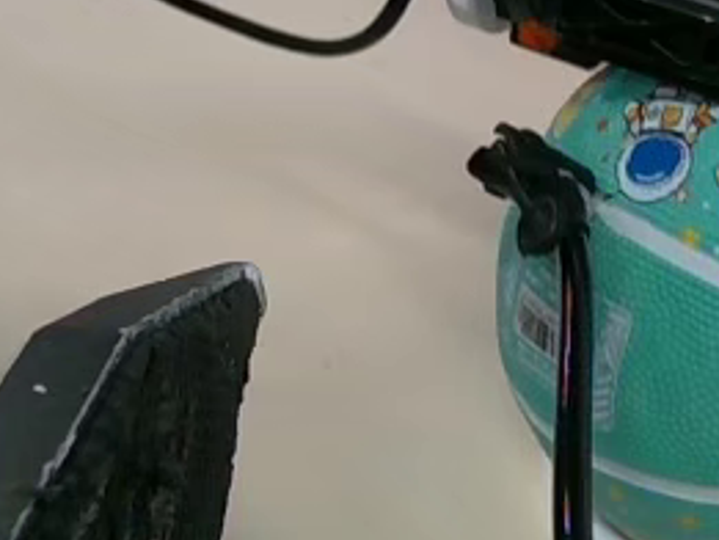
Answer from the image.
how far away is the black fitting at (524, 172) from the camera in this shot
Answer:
about 27.5 centimeters
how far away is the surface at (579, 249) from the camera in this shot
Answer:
about 26.7 centimeters
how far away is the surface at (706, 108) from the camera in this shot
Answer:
about 26.6 centimeters
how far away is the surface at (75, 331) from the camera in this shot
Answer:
about 7.9 centimeters
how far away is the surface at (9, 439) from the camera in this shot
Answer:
about 6.9 centimeters
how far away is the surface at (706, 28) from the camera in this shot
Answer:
about 25.5 centimeters
